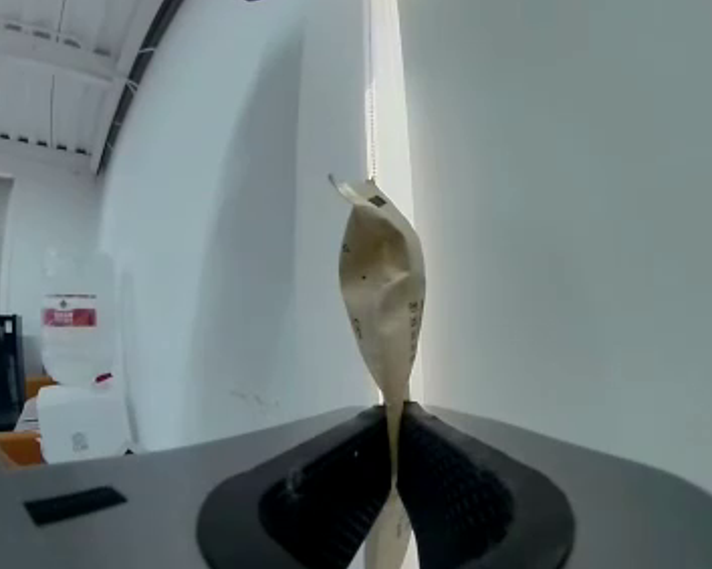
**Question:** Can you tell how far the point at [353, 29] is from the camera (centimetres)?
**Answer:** approximately 31.7 cm

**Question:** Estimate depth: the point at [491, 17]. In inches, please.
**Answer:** approximately 11.4 in

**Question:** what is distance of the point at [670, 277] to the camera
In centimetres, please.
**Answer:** approximately 18.4 cm

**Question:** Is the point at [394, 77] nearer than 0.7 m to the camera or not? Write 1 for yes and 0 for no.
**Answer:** 1

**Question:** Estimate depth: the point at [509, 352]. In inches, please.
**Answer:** approximately 11.3 in

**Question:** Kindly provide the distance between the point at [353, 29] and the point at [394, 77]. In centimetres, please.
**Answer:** approximately 9.6 cm

